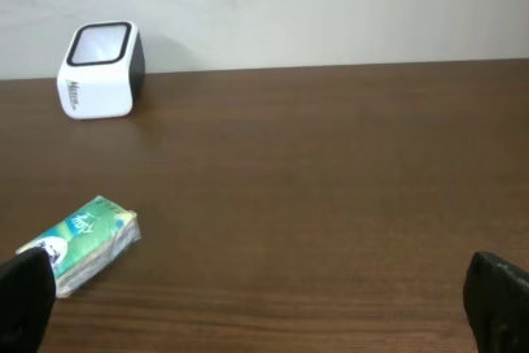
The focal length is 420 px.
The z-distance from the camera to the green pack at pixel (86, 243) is 12 in.
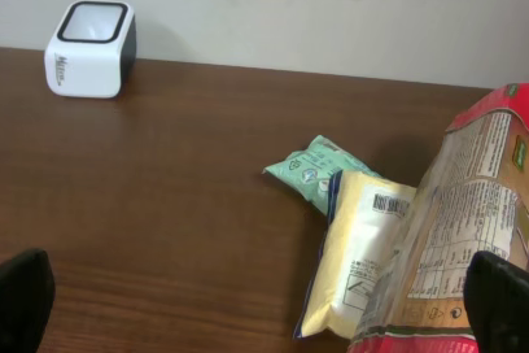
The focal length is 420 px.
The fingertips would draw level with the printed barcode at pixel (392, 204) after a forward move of 7 in.
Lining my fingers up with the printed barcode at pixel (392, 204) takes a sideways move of 4 in to the right.
